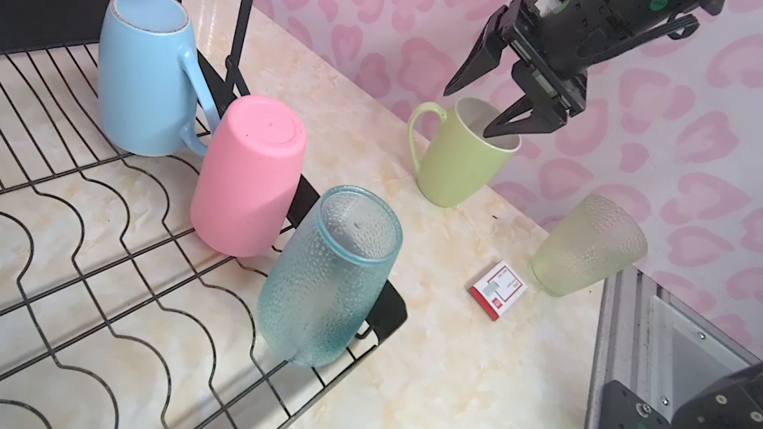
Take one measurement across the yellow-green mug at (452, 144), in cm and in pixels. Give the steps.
Real size ≈ 11.5 cm
Edge pixels: (416, 175), (495, 109)
Size in the image = √((495 − 416)² + (175 − 109)²) = 103 px
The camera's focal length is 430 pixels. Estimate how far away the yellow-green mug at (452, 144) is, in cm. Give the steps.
Distance = focal length × real size ÷ size in the image = 430 × 11.5 ÷ 103 = 48.0 cm
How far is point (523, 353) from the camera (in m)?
0.44
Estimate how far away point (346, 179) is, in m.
0.50
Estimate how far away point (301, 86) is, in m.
0.58
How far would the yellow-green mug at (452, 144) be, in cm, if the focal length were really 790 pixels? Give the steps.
Distance = focal length × real size ÷ size in the image = 790 × 11.5 ÷ 103 = 88.2 cm
